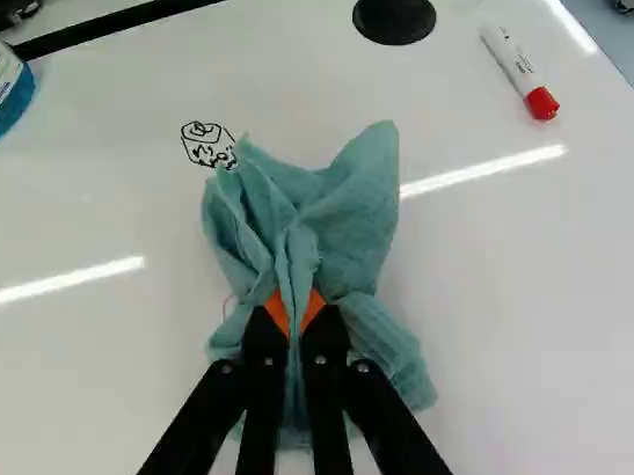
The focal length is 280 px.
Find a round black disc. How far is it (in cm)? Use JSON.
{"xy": [394, 16], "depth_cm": 29.6}
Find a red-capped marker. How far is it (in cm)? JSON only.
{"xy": [522, 74], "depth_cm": 25.1}
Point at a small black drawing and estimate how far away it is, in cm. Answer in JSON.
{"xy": [209, 143], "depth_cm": 26.9}
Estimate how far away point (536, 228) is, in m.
0.224
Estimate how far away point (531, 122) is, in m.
0.252
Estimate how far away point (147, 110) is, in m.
0.285
